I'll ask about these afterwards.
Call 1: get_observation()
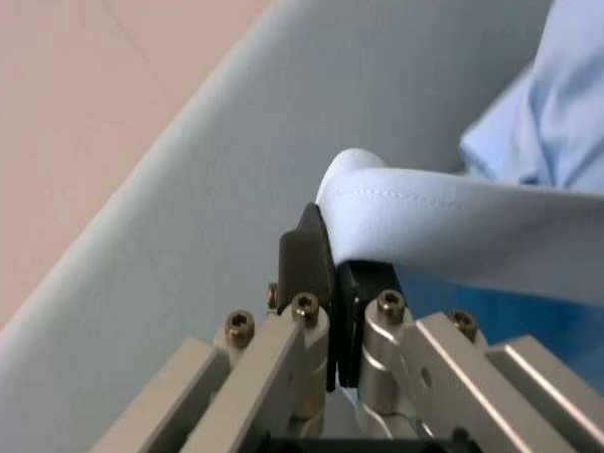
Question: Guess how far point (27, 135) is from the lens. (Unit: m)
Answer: 0.510

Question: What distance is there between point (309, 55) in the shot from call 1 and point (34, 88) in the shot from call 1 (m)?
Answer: 0.438

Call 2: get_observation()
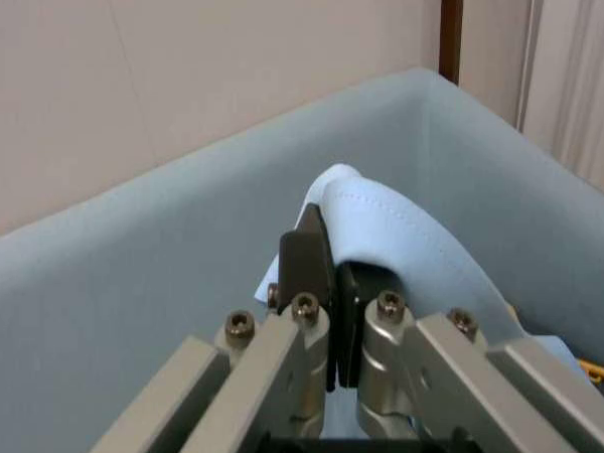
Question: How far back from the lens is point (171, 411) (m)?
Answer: 0.065

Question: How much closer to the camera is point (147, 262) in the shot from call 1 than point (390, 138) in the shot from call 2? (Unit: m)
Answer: 0.245

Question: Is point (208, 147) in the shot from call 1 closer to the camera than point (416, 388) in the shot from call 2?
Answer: no

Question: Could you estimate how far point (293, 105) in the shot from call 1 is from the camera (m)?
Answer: 0.511

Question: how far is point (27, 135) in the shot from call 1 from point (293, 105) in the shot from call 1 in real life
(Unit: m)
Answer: 0.432

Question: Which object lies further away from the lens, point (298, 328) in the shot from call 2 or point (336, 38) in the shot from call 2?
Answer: point (336, 38) in the shot from call 2

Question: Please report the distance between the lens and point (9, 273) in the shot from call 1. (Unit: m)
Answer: 0.527

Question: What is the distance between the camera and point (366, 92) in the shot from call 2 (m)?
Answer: 0.719

